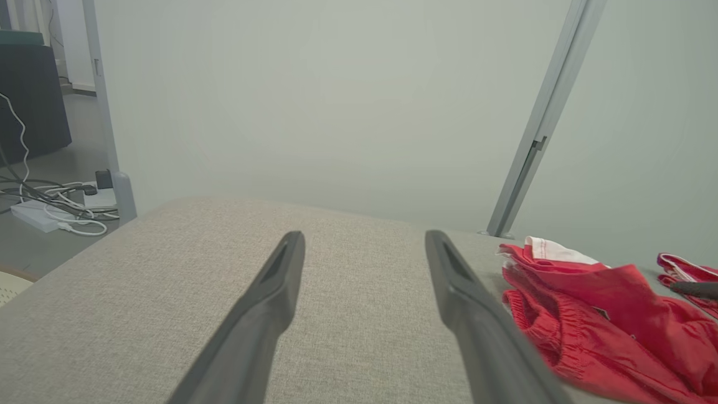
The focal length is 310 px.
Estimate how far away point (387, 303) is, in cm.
29.7
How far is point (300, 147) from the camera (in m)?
0.724
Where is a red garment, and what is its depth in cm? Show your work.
Position in the image: (627, 342)
Edge pixels: (608, 396), (631, 265)
Size in the image = sqrt((631 - 608)^2 + (396 - 265)^2) = 133 px
Real size: about 10.8 cm
Distance = focal length * real size / size in the image = 310 * 10.8 / 133 = 25.2 cm
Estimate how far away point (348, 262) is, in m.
0.351
